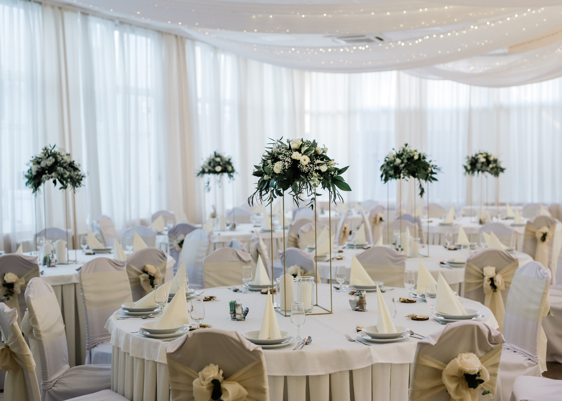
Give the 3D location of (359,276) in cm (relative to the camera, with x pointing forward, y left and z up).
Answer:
(374, -56, -54)

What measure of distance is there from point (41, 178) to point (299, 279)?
3.29m

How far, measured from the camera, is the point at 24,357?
2.60 metres

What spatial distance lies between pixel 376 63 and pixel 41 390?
4287 mm

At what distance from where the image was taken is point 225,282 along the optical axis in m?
4.38

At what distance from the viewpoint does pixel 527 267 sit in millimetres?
3518

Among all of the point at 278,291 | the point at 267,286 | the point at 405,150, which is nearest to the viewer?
the point at 278,291

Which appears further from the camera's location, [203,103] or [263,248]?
[203,103]

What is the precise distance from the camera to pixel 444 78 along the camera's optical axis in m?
6.84

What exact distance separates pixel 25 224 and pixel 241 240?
10.5ft

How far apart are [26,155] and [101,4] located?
4.27 metres

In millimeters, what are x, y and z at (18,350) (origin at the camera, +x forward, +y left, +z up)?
(2596, 1304, -746)

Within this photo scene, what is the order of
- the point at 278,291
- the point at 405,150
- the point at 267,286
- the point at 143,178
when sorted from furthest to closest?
1. the point at 143,178
2. the point at 405,150
3. the point at 267,286
4. the point at 278,291

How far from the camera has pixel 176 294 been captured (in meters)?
2.93

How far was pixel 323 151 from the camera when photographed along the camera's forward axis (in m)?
2.86

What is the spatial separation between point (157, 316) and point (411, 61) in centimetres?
381

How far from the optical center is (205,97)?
10.5 meters

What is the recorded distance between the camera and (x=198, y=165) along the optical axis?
1040 cm

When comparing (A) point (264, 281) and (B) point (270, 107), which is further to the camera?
(B) point (270, 107)

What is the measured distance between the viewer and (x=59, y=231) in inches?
256

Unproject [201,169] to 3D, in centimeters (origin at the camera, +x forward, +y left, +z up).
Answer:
(866, 131, 51)

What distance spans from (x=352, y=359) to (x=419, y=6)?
303 centimetres

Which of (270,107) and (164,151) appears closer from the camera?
(164,151)
